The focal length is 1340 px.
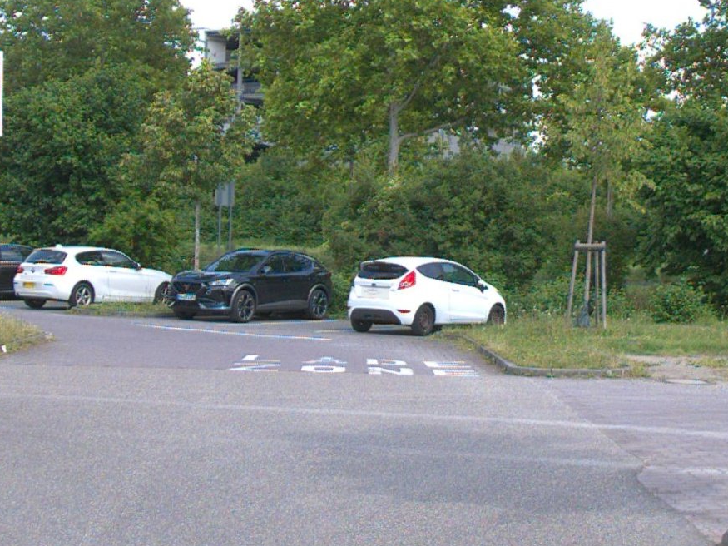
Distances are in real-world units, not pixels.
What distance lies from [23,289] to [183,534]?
25049 mm

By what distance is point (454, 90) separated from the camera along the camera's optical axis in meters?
44.4

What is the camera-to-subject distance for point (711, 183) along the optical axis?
30030 millimetres

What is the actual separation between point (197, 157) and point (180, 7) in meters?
26.1

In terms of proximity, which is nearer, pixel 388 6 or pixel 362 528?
pixel 362 528

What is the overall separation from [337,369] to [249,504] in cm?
895

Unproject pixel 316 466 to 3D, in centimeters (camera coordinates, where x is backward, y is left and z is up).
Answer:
(-909, 32, -124)

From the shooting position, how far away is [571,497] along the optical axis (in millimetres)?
8155

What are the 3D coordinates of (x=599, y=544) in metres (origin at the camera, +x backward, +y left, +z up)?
(-6.83, -1.20, -1.31)

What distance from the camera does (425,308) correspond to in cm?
2576

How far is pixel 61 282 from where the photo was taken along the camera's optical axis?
30.8 metres

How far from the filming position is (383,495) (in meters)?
8.10

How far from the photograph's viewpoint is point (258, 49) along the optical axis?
150ft

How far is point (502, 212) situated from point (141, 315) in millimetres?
10677

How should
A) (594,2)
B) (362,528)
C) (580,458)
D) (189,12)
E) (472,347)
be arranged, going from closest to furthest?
(362,528) → (580,458) → (472,347) → (594,2) → (189,12)

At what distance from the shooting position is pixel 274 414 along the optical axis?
1198 cm

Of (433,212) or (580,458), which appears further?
(433,212)

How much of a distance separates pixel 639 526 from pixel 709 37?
115ft

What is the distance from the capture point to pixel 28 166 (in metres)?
43.3

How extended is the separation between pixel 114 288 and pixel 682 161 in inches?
533

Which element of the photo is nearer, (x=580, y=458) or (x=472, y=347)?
(x=580, y=458)

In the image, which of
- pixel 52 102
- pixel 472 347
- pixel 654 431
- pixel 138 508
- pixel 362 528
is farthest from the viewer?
pixel 52 102

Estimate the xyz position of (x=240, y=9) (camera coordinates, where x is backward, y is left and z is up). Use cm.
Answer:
(-4607, 424, 863)
